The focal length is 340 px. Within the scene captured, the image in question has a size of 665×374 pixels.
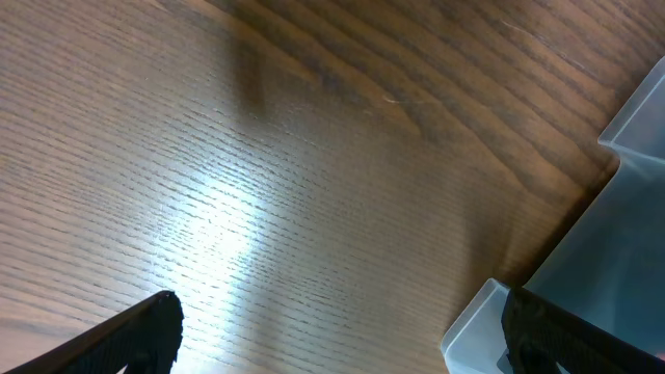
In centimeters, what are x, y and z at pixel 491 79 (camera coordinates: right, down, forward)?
(8.4, -5.8, 17.9)

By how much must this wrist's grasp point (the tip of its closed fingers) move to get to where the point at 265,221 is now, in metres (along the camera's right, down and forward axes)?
(-0.037, -0.015, 0.091)

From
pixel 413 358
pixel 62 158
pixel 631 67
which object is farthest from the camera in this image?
pixel 413 358

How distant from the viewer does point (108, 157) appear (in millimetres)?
164

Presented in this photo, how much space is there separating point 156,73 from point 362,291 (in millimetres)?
163

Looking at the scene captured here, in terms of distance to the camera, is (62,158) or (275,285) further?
(275,285)

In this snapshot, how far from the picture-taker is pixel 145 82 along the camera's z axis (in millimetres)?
156

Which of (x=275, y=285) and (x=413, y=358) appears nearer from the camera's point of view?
(x=275, y=285)

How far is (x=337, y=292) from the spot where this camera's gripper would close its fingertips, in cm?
11.5

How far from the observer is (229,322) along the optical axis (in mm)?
202

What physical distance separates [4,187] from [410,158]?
20.4 centimetres

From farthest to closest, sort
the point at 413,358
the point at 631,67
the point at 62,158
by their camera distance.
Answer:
the point at 413,358 > the point at 631,67 > the point at 62,158

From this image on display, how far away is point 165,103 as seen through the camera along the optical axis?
0.160 metres

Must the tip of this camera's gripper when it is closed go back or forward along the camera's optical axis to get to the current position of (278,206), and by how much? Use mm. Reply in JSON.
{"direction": "forward", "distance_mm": 89}

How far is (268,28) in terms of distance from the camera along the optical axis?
157 millimetres

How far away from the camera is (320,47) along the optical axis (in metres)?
0.162

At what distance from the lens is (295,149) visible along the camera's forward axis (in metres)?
0.176

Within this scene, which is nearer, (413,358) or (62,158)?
(62,158)

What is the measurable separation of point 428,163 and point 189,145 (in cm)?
12.7

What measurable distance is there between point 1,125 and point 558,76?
280 mm

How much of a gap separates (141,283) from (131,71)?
113mm

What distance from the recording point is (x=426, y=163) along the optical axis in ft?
0.619

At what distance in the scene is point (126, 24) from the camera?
0.486 feet

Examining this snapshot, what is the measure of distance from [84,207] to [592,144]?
0.286 metres

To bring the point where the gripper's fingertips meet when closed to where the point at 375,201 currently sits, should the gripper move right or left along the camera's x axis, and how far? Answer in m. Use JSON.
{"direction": "right", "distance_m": 0.024}

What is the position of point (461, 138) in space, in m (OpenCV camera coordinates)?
(0.071, -0.027, 0.187)

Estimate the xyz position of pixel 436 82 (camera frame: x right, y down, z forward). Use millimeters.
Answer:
(53, -55, 175)
